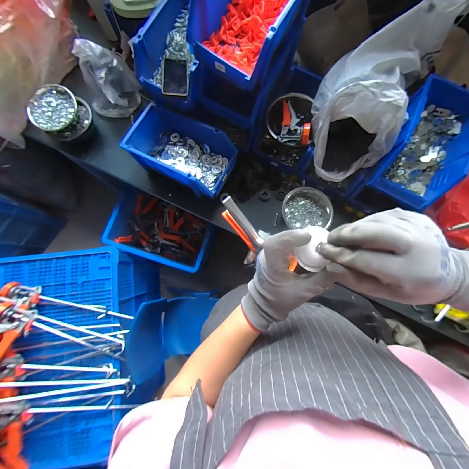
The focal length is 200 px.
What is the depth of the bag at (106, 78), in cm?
73.4
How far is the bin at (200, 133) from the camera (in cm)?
72.1
